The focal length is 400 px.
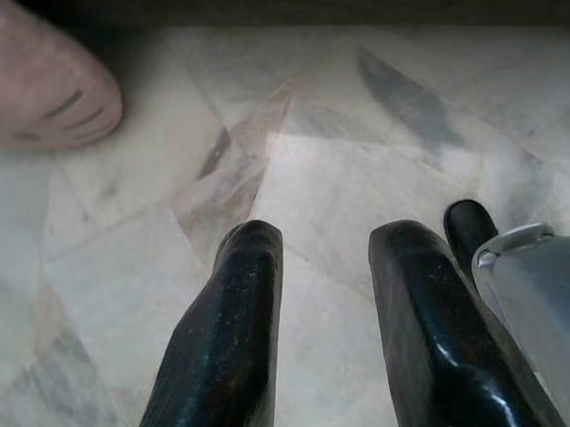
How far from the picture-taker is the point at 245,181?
0.68 m

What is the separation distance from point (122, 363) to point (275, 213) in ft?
1.29

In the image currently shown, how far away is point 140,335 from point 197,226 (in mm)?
222

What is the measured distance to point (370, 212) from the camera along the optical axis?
2.063 feet

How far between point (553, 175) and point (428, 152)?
18.3 centimetres

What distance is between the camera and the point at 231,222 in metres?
0.68

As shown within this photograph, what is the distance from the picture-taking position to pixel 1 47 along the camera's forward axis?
48.4cm

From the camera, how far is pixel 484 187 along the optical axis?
59.2 cm

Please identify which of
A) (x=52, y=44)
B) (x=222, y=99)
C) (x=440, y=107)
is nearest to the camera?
(x=52, y=44)

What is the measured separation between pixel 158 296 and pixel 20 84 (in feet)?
1.27

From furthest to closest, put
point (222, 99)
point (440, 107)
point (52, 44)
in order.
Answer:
point (222, 99)
point (440, 107)
point (52, 44)

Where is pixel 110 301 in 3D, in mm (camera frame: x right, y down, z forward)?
(-319, 161, 734)

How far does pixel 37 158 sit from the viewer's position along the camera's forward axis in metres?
0.80

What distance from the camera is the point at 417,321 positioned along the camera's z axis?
0.06 metres

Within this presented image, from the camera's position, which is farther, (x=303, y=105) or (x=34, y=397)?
(x=34, y=397)

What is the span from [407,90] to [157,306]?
0.56 metres

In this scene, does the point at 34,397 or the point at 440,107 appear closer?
the point at 440,107

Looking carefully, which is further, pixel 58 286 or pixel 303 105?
pixel 58 286

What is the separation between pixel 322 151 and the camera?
2.137 feet

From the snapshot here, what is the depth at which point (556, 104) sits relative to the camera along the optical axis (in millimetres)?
574

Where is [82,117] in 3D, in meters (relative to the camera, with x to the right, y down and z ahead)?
(-0.320, -0.152, 0.632)

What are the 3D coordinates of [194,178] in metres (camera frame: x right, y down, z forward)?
(-0.160, -0.062, 0.704)
